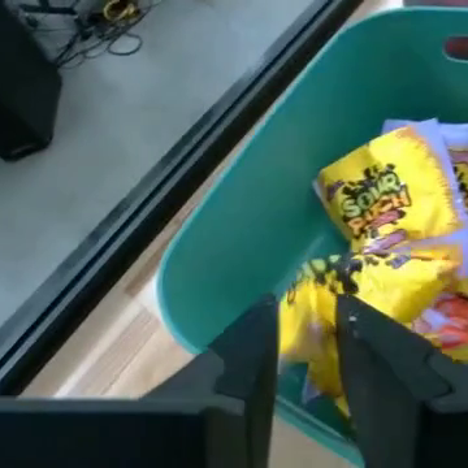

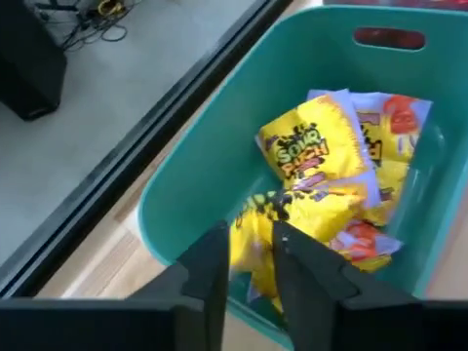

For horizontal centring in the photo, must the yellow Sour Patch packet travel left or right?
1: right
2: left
2
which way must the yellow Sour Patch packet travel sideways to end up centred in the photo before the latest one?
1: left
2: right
1
